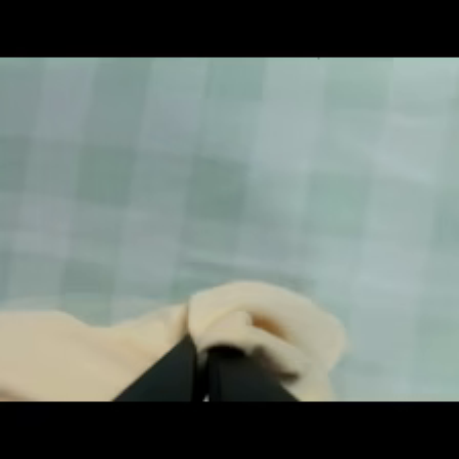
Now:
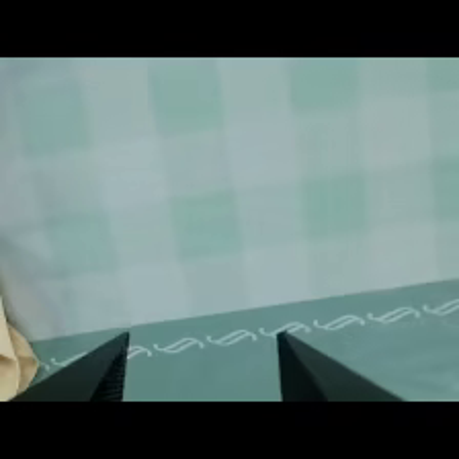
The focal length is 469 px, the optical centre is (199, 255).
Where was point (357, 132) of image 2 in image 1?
out of view
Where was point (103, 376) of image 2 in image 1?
on the gripper
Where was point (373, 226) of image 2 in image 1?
out of view
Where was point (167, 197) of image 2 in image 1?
out of view
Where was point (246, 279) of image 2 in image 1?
out of view
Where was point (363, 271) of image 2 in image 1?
out of view
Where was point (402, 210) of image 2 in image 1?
out of view
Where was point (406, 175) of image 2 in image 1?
out of view
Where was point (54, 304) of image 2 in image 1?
out of view
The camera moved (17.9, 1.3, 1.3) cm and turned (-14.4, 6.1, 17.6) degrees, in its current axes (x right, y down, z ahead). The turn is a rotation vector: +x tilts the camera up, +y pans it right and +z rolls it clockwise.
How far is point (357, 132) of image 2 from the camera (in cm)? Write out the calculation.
In image 1: out of view, so can't triangulate
Estimated depth ≈ 29.5 cm
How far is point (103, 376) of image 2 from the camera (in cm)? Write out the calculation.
In image 1: it moves with the camera, so can't triangulate
Estimated depth ≈ 15.6 cm
